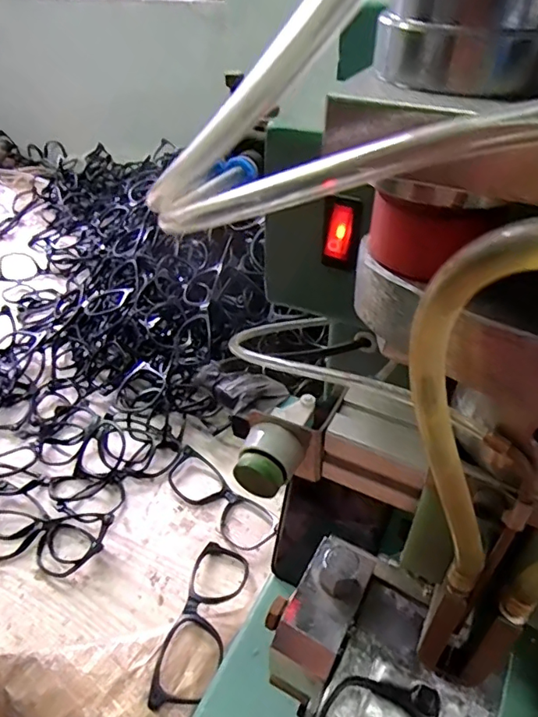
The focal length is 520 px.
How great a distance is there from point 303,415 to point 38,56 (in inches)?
46.60

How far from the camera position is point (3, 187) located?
105.4cm

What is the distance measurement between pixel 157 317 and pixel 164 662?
37.3cm

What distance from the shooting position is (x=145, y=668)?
0.405m

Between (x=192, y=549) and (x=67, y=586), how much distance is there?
0.118m

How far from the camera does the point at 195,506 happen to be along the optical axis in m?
0.547

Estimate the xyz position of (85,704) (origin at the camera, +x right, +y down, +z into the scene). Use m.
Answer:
(-0.138, 0.259, 0.389)

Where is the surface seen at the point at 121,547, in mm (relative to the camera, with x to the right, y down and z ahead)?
(-146, 187, 512)

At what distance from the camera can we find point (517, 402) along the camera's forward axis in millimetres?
145

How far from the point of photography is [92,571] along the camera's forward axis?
0.495 m

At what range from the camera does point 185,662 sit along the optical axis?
414 mm

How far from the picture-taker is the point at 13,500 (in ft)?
1.791

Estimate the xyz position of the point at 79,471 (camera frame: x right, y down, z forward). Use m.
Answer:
(-0.207, 0.124, 0.566)

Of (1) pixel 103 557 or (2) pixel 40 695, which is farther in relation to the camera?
(1) pixel 103 557

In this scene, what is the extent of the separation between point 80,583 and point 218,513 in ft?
0.471

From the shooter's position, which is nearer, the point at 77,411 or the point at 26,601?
the point at 26,601

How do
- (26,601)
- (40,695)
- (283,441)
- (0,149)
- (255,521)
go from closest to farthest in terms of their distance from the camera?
(283,441) < (40,695) < (26,601) < (255,521) < (0,149)

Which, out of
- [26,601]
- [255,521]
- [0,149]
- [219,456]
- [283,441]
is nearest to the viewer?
[283,441]

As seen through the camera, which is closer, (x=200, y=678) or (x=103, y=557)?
(x=200, y=678)

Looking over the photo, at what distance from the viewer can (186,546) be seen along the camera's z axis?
0.511m

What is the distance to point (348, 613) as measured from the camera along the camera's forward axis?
0.263m

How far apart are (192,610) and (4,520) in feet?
0.767

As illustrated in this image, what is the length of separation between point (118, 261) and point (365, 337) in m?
0.502
